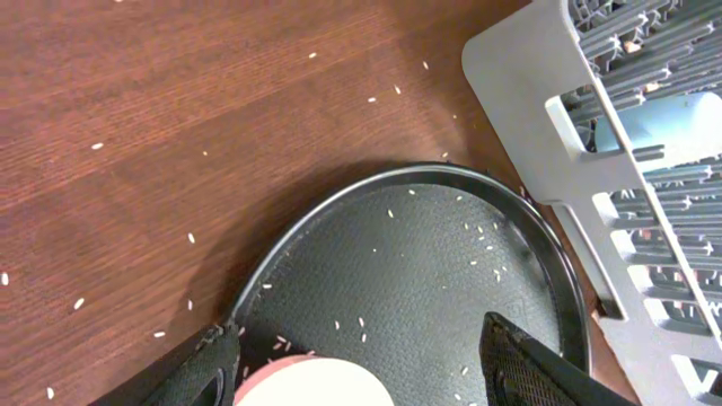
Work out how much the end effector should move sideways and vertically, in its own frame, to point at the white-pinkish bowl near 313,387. left 2.9cm and down 12.7cm
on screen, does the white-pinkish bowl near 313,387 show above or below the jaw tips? below
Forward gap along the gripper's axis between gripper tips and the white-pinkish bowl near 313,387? 8.0cm
